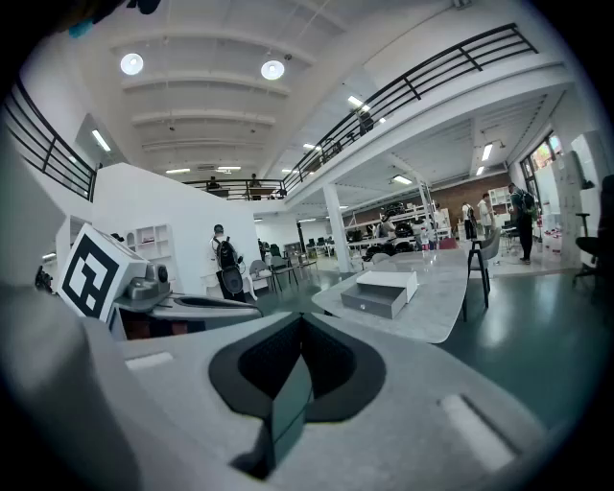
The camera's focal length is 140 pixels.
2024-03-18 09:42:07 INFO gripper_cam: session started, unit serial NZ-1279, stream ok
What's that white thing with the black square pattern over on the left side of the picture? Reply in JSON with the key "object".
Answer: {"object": "a white cube with a black-and-white square marker on its face"}
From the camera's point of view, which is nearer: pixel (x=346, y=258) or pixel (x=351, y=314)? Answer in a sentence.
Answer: The nearer one is pixel (x=351, y=314).
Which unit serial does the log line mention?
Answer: Serial NZ-1279
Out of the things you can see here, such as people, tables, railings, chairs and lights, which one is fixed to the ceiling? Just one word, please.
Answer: Lights
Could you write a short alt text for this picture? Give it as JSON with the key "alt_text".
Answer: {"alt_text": "Fisheye view of a bright, high-ceilinged workspace with an upper railing, tables, and several people in the background"}
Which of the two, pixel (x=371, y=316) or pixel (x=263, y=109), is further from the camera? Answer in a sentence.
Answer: My answer is pixel (x=263, y=109).
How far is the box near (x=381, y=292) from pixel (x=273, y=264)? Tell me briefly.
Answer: Around 3.31 m, point to point.
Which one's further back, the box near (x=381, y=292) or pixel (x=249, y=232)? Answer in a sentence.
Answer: I think pixel (x=249, y=232).
